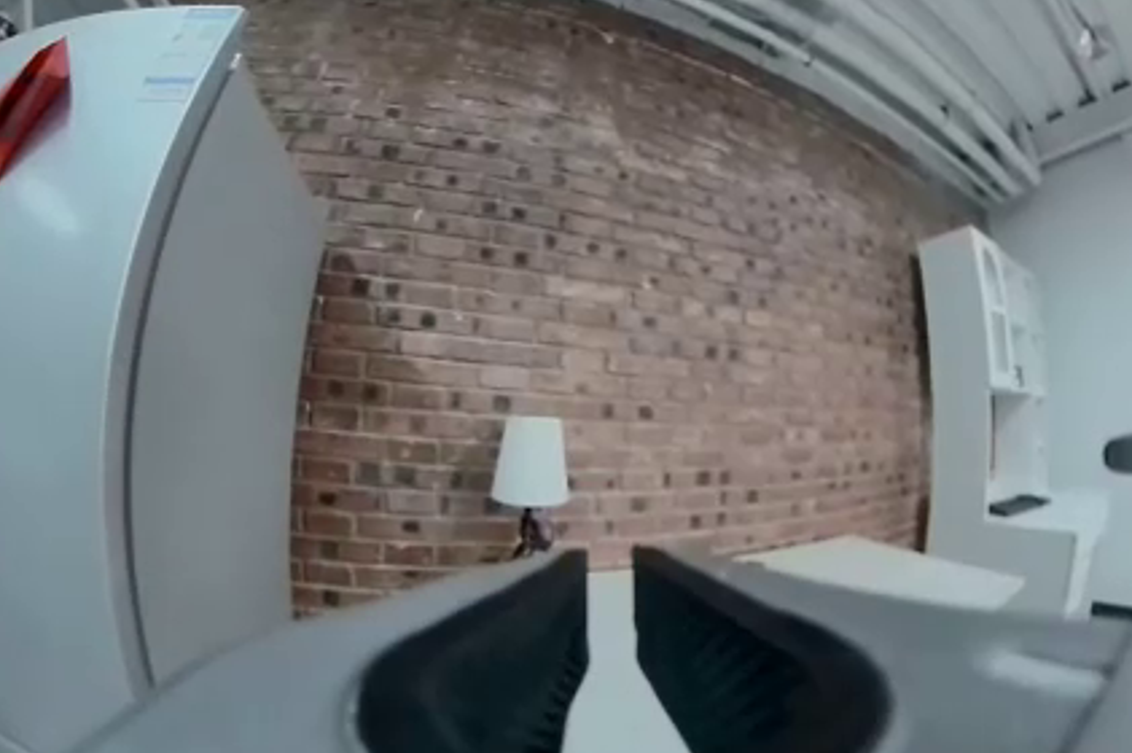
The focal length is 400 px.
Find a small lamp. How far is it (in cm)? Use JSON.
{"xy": [531, 480], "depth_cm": 76.9}
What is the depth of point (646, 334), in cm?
105.5
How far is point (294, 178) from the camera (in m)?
0.562
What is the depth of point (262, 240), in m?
0.497
